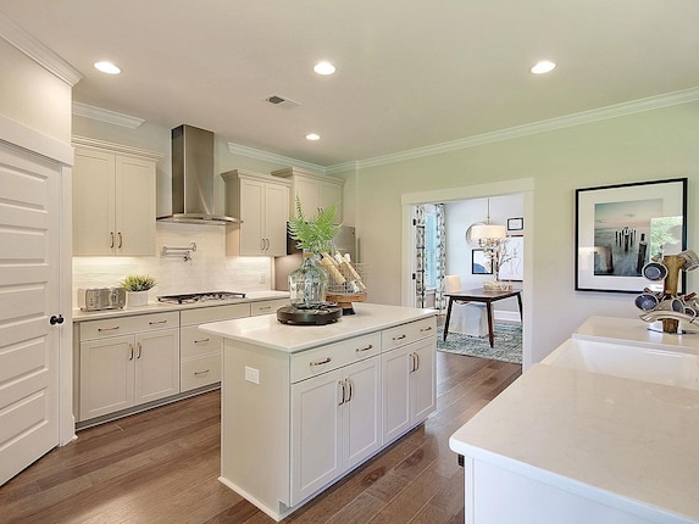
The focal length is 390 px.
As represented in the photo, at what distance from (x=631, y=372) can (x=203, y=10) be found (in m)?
2.96

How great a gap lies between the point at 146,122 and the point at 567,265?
4479 mm

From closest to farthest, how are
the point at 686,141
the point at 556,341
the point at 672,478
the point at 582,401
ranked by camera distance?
the point at 672,478
the point at 582,401
the point at 686,141
the point at 556,341

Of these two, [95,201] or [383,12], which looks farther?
[95,201]

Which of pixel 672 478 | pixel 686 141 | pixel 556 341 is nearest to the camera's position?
pixel 672 478

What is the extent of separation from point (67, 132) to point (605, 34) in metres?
3.67

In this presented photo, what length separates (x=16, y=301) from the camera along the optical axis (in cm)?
239

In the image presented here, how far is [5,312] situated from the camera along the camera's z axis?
231cm

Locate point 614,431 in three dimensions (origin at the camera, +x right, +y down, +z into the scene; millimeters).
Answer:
(659, 423, 959)

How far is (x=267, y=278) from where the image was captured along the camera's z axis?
511cm

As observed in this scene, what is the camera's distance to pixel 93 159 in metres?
3.35

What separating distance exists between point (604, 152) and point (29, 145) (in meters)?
4.58

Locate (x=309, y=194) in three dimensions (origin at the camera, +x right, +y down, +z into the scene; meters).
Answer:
(-0.53, -0.90, 5.16)

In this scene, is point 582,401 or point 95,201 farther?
point 95,201

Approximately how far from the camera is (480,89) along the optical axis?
125 inches

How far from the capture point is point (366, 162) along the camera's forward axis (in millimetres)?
5501

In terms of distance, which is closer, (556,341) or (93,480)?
(93,480)

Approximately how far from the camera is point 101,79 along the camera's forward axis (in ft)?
9.81

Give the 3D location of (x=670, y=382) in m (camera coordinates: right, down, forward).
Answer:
(1.51, 0.57, 1.81)

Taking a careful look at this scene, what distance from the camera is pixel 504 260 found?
796 cm

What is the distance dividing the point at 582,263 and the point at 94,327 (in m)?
4.35

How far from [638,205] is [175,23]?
3.92 meters

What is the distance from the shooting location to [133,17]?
87.5 inches
